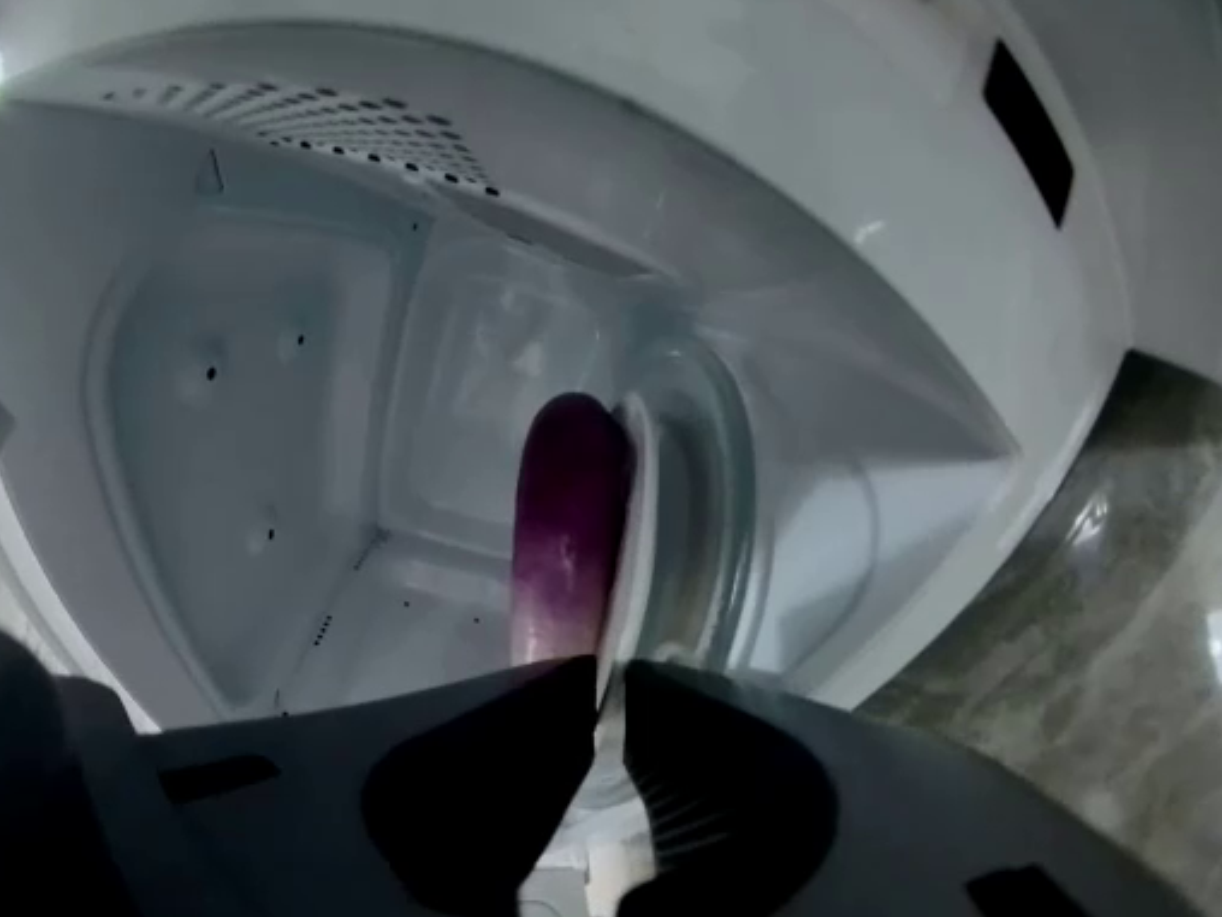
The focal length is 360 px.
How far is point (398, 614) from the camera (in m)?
0.252
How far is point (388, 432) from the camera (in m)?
0.282
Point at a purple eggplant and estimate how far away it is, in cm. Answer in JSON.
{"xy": [568, 518], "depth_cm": 12.1}
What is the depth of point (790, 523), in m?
0.094
